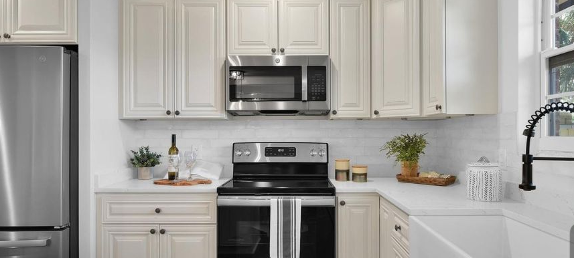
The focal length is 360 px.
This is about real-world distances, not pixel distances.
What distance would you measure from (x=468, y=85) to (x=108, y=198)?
2.38 metres

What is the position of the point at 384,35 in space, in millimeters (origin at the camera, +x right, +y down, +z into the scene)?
(709, -682, 2597)

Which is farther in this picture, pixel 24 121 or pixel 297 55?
pixel 297 55

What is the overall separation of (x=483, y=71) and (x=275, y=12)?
1477 millimetres

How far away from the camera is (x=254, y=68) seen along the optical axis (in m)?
2.65

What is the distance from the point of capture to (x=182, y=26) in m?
2.70

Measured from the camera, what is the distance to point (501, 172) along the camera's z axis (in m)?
2.03

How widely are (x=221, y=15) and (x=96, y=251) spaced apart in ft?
6.13

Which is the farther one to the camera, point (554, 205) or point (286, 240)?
point (286, 240)

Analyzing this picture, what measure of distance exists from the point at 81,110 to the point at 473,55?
2441 mm

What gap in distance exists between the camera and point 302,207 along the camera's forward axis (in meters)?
2.37

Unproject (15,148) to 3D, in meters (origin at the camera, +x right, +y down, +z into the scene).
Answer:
(-1.63, 0.11, 2.15)

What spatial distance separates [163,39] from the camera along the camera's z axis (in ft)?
8.87

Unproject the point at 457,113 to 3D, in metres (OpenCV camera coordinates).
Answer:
(0.99, -0.09, 2.10)

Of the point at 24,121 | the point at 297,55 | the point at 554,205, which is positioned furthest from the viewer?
the point at 297,55

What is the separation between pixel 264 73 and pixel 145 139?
1199mm

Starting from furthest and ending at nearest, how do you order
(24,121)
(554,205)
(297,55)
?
1. (297,55)
2. (24,121)
3. (554,205)

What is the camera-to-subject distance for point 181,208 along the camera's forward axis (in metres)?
2.41

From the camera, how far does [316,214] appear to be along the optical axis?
7.79 ft

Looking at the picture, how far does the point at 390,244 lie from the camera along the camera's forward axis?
84.0 inches

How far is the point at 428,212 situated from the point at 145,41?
89.4 inches

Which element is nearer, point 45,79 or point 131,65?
point 45,79

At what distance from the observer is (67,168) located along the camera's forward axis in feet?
7.27
